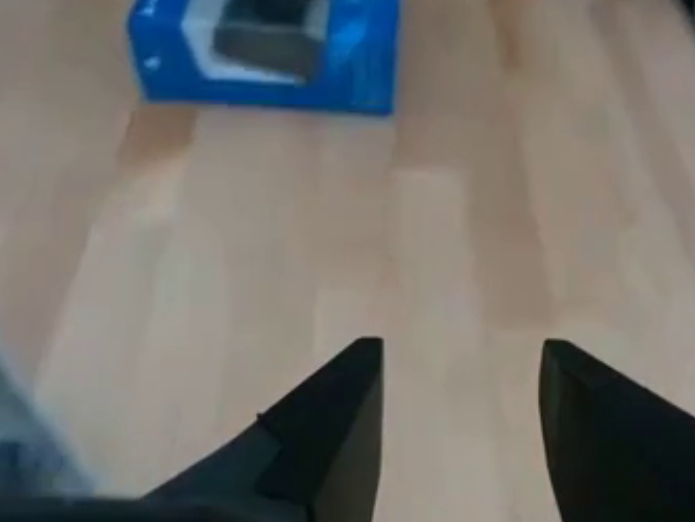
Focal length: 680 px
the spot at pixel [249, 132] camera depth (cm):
50.9
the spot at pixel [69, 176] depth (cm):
47.8
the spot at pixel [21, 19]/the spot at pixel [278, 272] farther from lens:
spot at pixel [21, 19]
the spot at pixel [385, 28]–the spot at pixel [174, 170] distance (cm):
17.9
